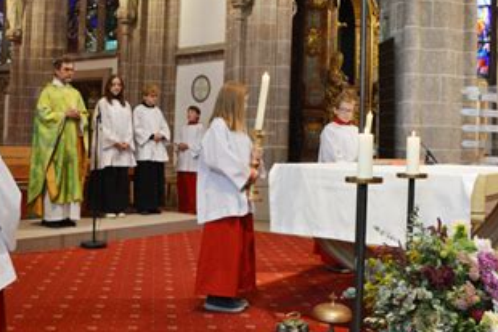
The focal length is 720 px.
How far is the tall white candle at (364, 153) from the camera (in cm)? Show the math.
Edge pixels: (366, 133), (364, 178)
Real size ≈ 17.2 cm
Apparent size = √((366 − 364)² + (178 − 133)²) = 45 px
Depth = focal length × real size ÷ apparent size = 720 × 17.2 ÷ 45 = 275.2 cm
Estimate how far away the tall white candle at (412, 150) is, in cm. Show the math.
Edge pixels: (413, 131), (413, 174)
Real size ≈ 19.1 cm
Apparent size = 174 − 131 = 43 px
Depth = focal length × real size ÷ apparent size = 720 × 19.1 ÷ 43 = 319.8 cm
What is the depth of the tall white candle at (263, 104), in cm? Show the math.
Edge pixels: (267, 71), (257, 131)
Real size ≈ 35.8 cm
Apparent size = √((267 − 257)² + (131 − 71)²) = 61 px
Depth = focal length × real size ÷ apparent size = 720 × 35.8 ÷ 61 = 422.6 cm
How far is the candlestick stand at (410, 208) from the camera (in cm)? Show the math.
Edge pixels: (399, 172), (409, 237)
Real size ≈ 29.7 cm
Apparent size = √((409 − 399)² + (237 − 172)²) = 66 px
Depth = focal length × real size ÷ apparent size = 720 × 29.7 ÷ 66 = 324.0 cm
